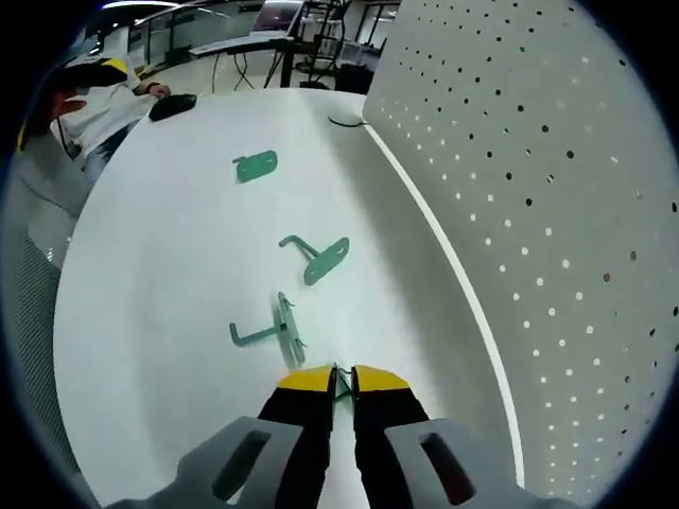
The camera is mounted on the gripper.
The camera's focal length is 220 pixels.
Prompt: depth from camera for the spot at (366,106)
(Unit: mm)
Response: Approximately 295 mm

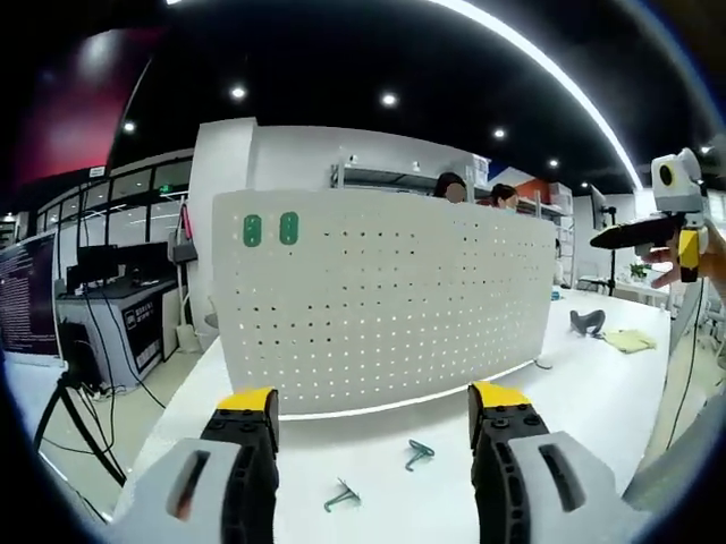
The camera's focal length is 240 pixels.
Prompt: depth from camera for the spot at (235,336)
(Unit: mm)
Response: Approximately 307 mm

